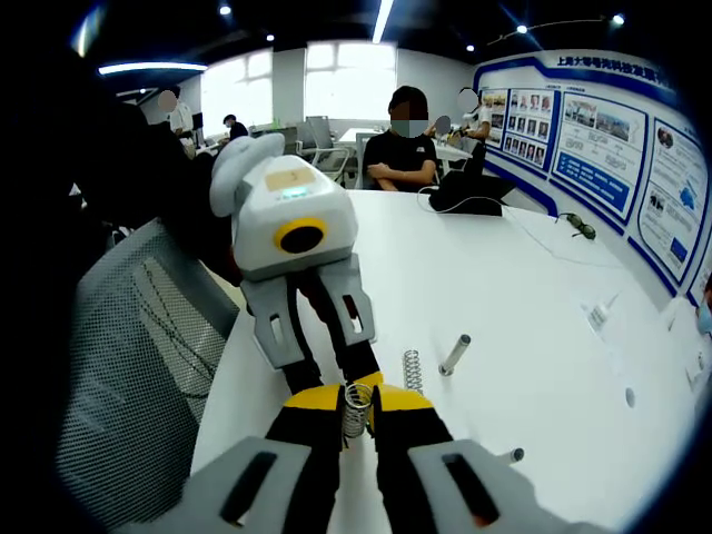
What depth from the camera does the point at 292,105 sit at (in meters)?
3.440

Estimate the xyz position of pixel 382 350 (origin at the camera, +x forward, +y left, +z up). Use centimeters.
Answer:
(24.4, -2.4, -8.2)

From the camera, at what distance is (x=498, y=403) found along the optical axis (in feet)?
0.615

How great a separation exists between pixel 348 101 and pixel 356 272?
4.613 metres

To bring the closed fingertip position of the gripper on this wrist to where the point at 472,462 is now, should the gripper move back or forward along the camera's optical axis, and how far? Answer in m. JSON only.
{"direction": "back", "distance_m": 0.080}

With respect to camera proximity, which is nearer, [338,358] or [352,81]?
[338,358]

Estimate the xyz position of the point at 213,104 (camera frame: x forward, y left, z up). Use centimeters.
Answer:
(312.0, 300.7, 350.1)

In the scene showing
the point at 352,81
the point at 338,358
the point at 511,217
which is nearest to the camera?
the point at 338,358

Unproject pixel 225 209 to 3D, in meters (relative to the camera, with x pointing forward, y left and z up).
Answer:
(0.112, 0.075, 0.037)

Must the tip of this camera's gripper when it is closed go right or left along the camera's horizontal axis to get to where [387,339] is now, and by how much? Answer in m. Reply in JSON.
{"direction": "right", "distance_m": 0.027}

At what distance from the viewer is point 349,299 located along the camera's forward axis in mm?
158

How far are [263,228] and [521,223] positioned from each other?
70.4 centimetres

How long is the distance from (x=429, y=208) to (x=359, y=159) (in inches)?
29.12

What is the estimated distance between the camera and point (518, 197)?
8.345 ft

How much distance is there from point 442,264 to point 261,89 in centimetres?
491.9

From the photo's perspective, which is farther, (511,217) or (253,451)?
(511,217)

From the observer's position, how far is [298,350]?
0.137 m

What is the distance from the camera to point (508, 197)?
9.176 feet

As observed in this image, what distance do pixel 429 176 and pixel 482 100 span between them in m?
3.777

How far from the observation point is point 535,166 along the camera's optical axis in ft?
6.766

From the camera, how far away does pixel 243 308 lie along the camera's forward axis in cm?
28.2

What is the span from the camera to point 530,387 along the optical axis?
0.641 ft

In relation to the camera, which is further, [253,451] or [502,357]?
[502,357]

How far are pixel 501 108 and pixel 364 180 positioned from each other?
3.293 meters

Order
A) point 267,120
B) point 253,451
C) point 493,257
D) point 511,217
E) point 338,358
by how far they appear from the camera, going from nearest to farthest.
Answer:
point 253,451
point 338,358
point 493,257
point 511,217
point 267,120

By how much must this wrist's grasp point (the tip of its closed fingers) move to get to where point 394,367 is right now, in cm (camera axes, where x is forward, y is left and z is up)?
(10.3, -3.2, -3.4)

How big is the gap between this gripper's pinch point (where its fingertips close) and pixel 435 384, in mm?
124
